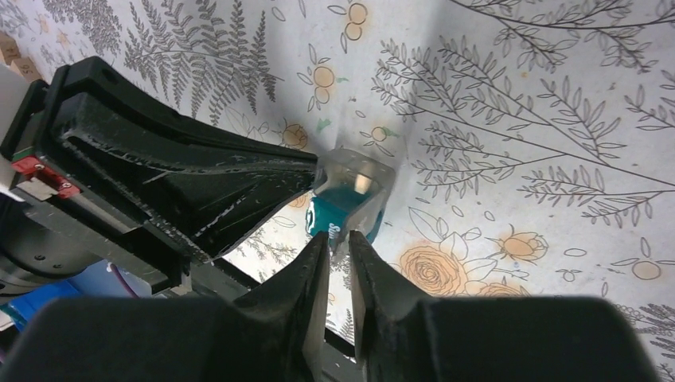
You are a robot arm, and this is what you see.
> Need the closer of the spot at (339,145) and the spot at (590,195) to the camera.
That's the spot at (590,195).
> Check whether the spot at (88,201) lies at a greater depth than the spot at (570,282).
no
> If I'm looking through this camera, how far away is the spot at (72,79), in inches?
5.3 inches, roughly.
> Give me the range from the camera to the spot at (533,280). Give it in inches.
Roughly 6.8 inches from the viewpoint.
